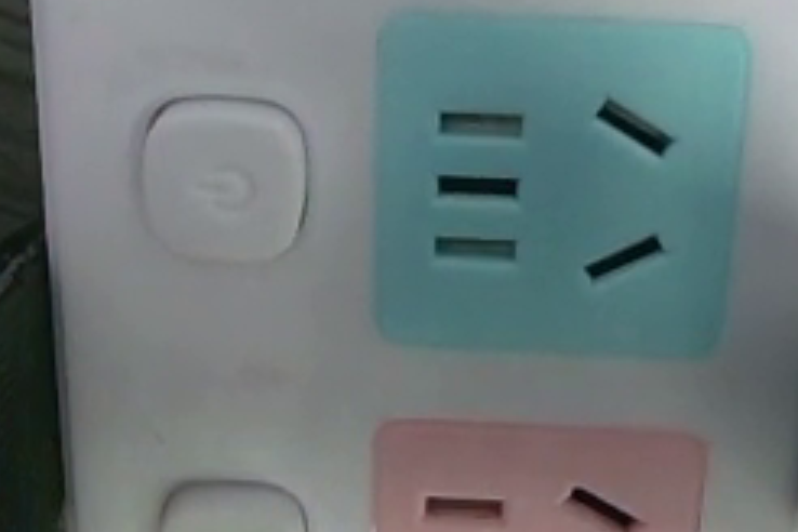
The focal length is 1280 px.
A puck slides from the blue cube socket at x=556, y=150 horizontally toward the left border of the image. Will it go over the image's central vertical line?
yes

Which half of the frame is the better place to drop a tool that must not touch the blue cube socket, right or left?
left

